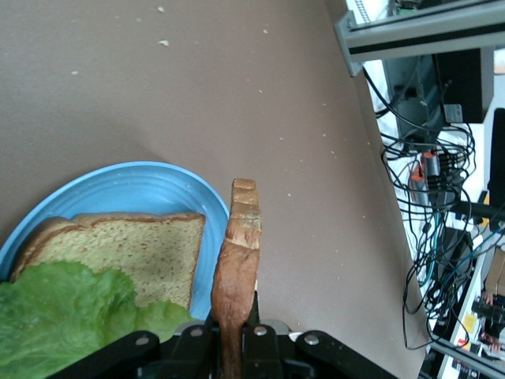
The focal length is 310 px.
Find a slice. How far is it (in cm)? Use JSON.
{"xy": [153, 248], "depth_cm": 25.4}
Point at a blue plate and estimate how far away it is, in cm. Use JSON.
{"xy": [153, 187], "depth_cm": 25.8}
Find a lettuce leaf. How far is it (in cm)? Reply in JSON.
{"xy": [64, 311], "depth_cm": 19.5}
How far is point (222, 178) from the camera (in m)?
0.319
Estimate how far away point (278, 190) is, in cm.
38.4
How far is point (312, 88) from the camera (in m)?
0.395
